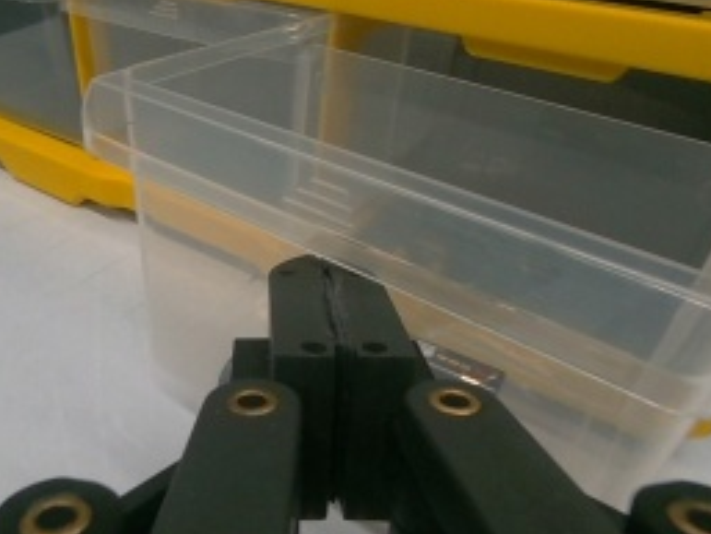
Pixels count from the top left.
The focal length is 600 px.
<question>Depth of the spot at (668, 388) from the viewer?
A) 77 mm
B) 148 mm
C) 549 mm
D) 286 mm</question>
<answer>A</answer>
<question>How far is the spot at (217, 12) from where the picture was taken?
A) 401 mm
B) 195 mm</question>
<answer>B</answer>
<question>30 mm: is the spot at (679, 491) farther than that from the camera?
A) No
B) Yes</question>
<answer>B</answer>
